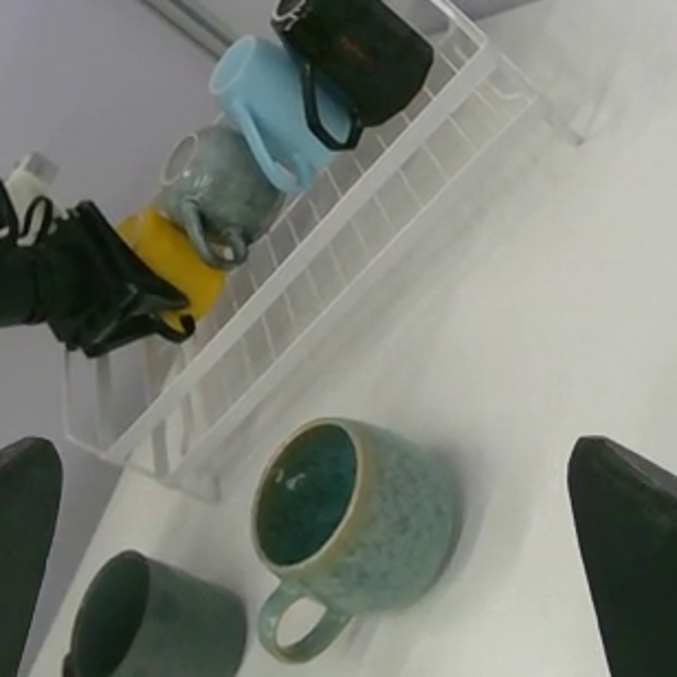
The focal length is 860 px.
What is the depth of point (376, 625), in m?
0.513
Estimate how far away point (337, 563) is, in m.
0.454
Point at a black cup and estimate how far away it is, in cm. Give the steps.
Pixel: (350, 42)
Opposite edges: (304, 90), (386, 8)
Span in pixels = √((386 - 304)² + (90 - 8)²) = 116 px
True span ≈ 8.7 cm
Depth = focal length × true span / span in pixels = 860 × 8.7 / 116 = 64.5 cm
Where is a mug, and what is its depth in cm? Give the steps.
Pixel: (357, 517)
Opposite edges: (253, 541), (453, 541)
Span in pixels = 453 - 253 = 200 px
True span ≈ 11.5 cm
Depth = focal length × true span / span in pixels = 860 × 11.5 / 200 = 49.5 cm
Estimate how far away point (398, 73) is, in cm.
65.7
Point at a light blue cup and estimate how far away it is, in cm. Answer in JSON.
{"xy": [253, 86], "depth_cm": 67.4}
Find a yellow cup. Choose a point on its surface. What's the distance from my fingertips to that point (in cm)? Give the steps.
Where the fingertips would meet: pixel (312, 454), depth ≈ 14.9 cm
Yellow cup: pixel (161, 242), depth ≈ 73.0 cm
Ahead = object depth - fingertip depth = 73.0 - 14.9 = 58.1 cm
Right of the fingertips ≈ -14.2 cm
Down from the fingertips ≈ -10.0 cm
Total distance = √(ahead² + right² + down²) = √(58.1² + (-14.2)² + (-10.0)²) = 60.6 cm
